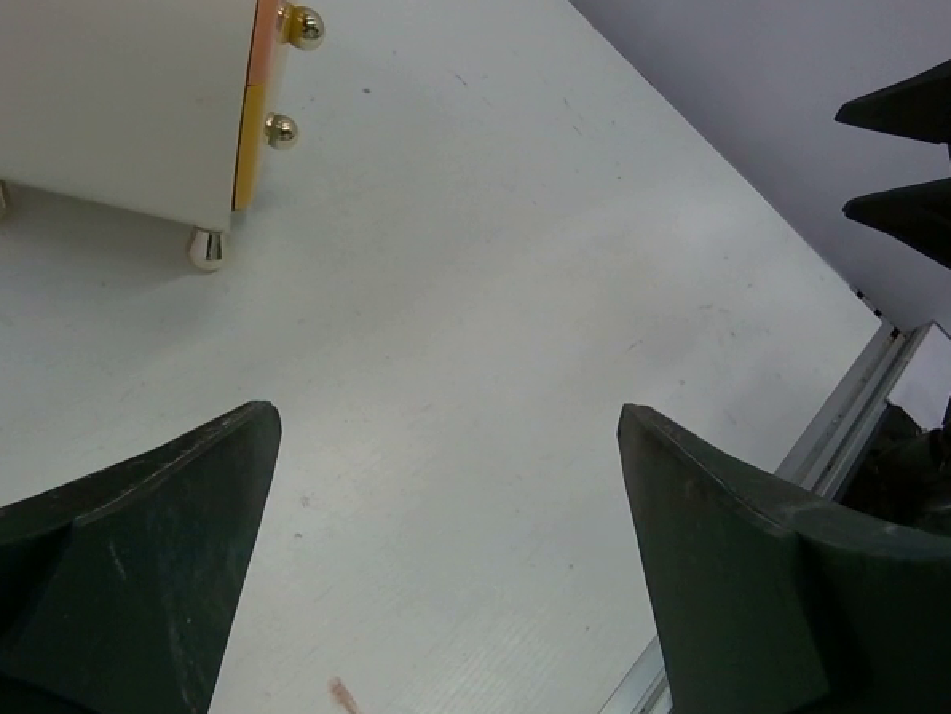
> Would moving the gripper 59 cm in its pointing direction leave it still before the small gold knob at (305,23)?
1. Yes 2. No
2
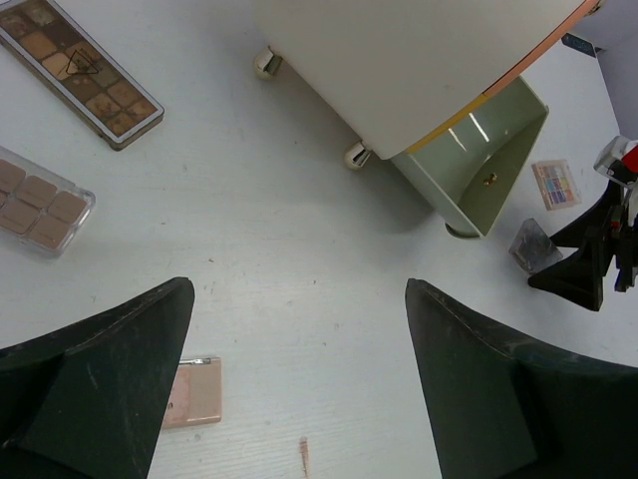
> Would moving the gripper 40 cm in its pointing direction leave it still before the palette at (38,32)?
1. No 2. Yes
1
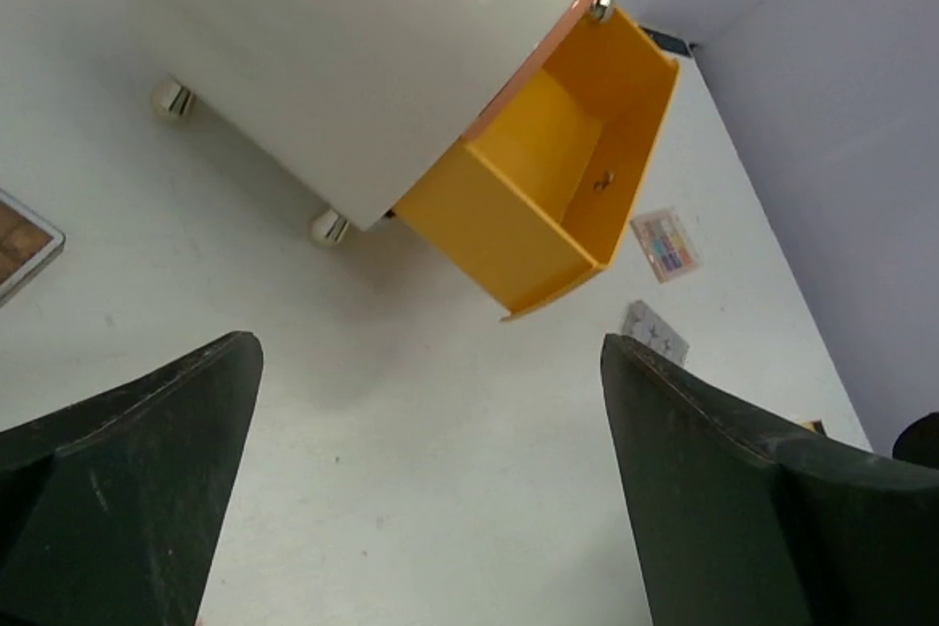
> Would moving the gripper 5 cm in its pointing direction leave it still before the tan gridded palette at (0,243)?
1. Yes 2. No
1
